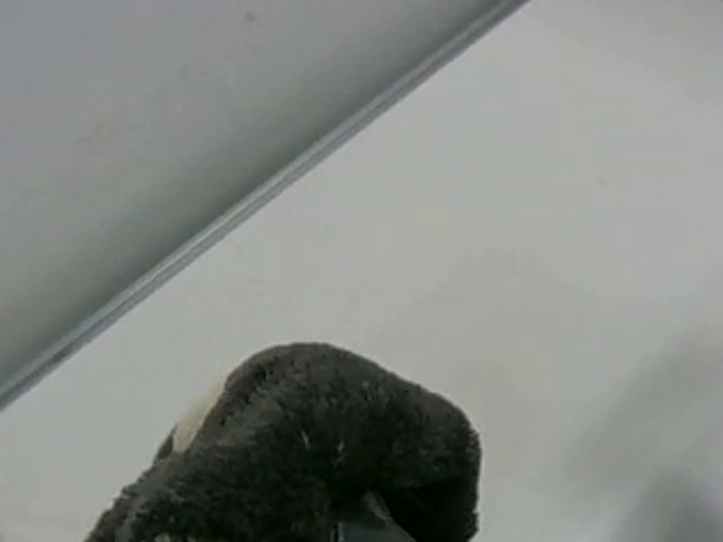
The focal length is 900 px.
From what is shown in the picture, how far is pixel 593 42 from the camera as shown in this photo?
3.018 ft

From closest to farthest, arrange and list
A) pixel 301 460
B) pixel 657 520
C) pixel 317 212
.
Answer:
pixel 301 460 < pixel 657 520 < pixel 317 212

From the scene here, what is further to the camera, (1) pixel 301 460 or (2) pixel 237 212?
(2) pixel 237 212

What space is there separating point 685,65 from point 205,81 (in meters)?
0.454

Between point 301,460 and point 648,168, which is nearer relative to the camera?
point 301,460

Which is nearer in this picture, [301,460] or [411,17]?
[301,460]

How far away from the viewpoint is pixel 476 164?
0.841 m

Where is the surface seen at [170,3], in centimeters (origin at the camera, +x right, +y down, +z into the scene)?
(-14.8, -20.5, 71.5)

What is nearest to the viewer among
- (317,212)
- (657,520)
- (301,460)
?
(301,460)

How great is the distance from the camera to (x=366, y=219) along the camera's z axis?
0.820 meters

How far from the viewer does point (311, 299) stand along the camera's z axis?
0.774 m

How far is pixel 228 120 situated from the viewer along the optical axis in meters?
0.817

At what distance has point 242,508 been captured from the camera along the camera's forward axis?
107mm

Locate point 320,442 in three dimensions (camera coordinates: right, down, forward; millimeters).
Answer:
(-6, 24, 125)

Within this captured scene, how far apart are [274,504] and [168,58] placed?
0.674 metres

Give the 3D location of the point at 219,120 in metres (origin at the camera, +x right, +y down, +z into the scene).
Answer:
(-0.127, -0.131, 0.811)

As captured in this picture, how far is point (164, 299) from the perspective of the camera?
31.55 inches

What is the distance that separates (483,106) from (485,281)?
21.1 centimetres

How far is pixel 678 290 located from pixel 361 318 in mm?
256

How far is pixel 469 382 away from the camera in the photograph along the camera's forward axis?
2.289 ft

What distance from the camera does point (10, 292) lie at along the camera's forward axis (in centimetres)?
73.9

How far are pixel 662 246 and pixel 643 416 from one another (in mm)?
162
